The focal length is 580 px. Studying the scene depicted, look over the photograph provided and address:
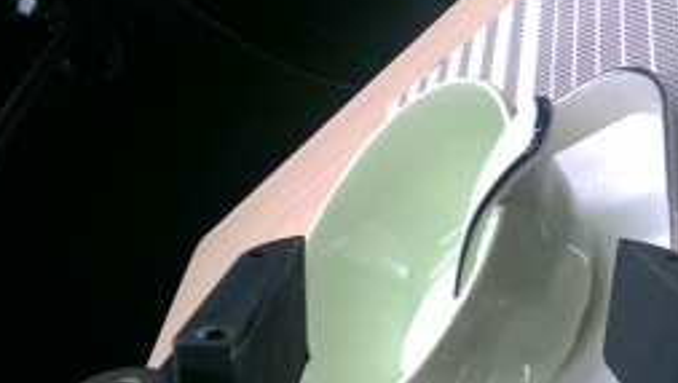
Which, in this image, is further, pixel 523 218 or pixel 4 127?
pixel 4 127

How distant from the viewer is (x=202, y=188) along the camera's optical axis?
5.177 feet

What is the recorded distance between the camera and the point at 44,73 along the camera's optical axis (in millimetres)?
1387

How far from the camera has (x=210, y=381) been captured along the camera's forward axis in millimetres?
70

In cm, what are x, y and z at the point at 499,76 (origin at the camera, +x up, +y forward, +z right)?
(6.3, 31.6, 8.8)

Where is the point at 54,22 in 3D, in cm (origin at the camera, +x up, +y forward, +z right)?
(38.8, 145.9, -65.3)

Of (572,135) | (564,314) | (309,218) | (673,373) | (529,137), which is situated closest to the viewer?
(673,373)

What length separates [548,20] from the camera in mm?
299

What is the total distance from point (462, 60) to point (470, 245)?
0.241 metres

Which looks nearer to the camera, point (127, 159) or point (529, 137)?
point (529, 137)

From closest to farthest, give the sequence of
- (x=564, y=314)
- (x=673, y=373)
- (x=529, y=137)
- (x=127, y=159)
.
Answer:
1. (x=673, y=373)
2. (x=529, y=137)
3. (x=564, y=314)
4. (x=127, y=159)

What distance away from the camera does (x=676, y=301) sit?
0.247ft

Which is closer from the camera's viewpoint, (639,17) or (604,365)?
(604,365)

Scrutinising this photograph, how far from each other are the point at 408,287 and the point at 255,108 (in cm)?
154.6

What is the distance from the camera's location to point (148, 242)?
144.6 cm

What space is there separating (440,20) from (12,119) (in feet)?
3.788

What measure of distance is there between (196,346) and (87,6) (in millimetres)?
1597

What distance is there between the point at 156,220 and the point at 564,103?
1.366 m

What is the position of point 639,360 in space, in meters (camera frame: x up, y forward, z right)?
(-0.026, 0.085, 0.047)

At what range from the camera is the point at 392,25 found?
5.386ft

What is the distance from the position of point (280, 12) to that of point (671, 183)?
5.022 ft

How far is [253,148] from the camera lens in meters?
1.714

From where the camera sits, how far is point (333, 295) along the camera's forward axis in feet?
0.759
